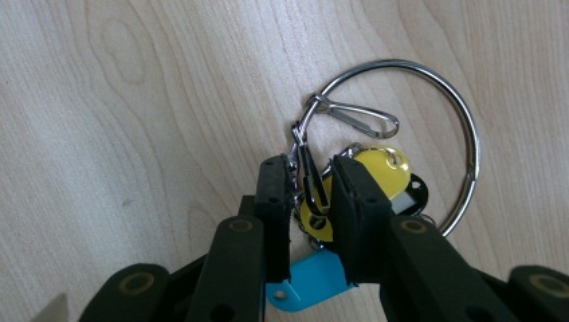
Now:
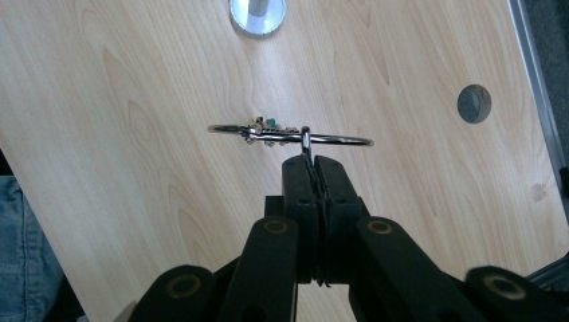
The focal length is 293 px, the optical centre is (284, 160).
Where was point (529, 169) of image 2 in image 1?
out of view
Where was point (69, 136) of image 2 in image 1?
out of view
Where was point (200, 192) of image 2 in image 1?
hidden
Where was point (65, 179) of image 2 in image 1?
out of view
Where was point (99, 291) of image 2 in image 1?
out of view
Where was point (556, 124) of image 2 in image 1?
out of view
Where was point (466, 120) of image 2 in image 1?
out of view
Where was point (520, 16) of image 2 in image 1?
out of view
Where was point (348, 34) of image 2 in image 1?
out of view
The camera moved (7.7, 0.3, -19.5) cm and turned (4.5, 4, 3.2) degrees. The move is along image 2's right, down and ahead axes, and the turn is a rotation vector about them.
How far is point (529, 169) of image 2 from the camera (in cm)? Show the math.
In image 1: out of view, so can't triangulate
Depth by eye ≈ 39.6 cm
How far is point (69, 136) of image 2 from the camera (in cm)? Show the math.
In image 1: out of view, so can't triangulate
Depth by eye ≈ 29.1 cm
